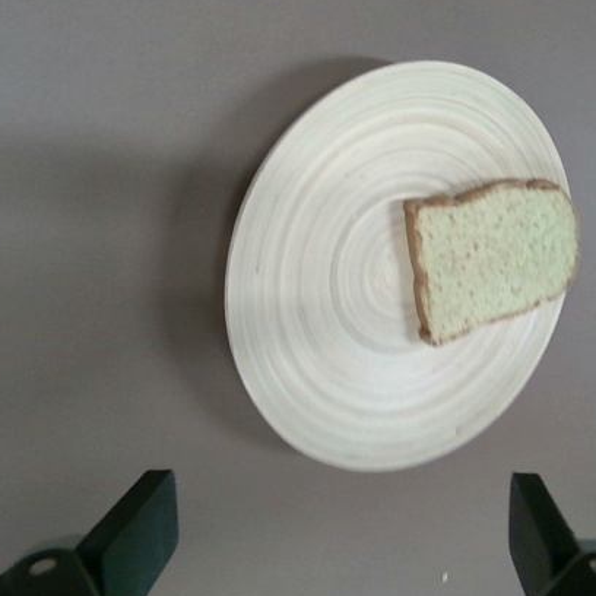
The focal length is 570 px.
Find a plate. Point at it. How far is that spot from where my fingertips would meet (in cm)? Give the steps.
Where the fingertips would meet: pixel (343, 506), depth ≈ 16.4 cm
Plate: pixel (323, 287), depth ≈ 40.9 cm
Forward = object depth − fingertip depth = 40.9 − 16.4 = 24.5 cm
Right of the fingertips ≈ -2.9 cm
Down from the fingertips ≈ -6.6 cm
Straight-line distance = √(forward² + right² + down²) = √(24.5² + (-2.9)² + (-6.6)²) = 25.5 cm
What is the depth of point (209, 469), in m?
0.410
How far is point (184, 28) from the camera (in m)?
0.329
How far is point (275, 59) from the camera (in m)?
0.363
